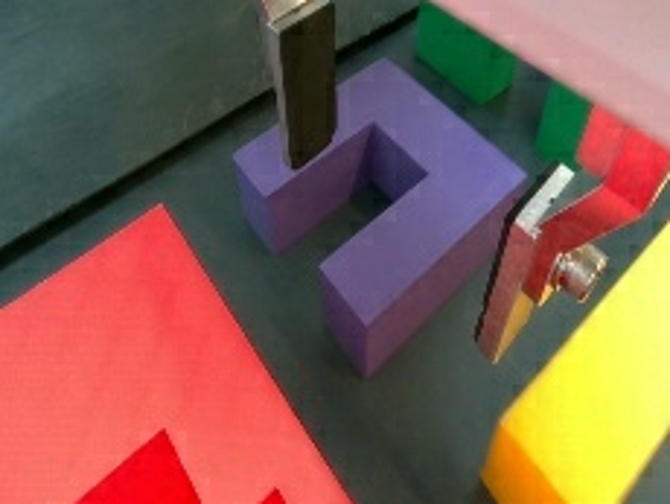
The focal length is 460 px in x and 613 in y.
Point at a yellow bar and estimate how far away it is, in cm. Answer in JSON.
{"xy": [569, 453], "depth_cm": 14.2}
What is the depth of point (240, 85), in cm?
27.0
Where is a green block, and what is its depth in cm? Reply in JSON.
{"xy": [479, 68], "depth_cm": 27.2}
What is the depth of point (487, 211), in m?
0.201
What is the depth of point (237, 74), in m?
0.269
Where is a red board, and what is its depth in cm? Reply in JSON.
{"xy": [132, 342], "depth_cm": 14.0}
